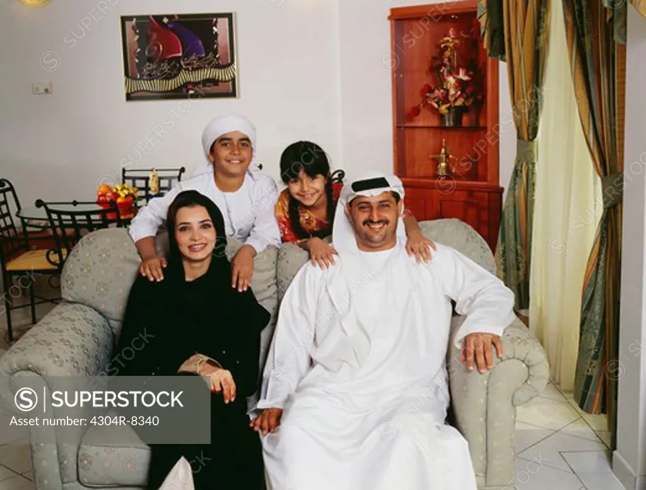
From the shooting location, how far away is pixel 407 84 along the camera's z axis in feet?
20.5

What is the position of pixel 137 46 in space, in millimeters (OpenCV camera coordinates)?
(-1542, -1649, 6746)

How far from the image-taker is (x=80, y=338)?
288 centimetres

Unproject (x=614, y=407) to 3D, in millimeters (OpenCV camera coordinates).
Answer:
(1182, 659, 3281)

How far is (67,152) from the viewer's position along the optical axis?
6840 millimetres

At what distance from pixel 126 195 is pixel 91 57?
6.16 ft

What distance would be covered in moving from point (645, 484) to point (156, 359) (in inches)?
71.6

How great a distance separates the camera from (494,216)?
5.64 m

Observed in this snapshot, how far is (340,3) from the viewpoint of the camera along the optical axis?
6.62m

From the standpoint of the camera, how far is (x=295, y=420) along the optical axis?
8.30 feet

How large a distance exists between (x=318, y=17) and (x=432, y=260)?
14.1 ft

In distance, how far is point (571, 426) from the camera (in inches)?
142

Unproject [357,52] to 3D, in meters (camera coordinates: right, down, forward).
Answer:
(0.28, -1.55, 6.53)

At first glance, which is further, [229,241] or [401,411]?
[229,241]

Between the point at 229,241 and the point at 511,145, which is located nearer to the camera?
the point at 229,241

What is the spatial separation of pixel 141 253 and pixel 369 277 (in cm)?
89

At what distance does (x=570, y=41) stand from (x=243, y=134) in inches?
54.6

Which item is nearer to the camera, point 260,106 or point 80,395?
point 80,395

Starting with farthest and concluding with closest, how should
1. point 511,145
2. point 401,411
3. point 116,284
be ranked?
point 511,145, point 116,284, point 401,411

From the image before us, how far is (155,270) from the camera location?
293cm

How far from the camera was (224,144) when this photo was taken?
322cm

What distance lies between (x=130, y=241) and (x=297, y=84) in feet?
12.8

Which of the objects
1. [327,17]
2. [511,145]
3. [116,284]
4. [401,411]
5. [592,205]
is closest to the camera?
[401,411]
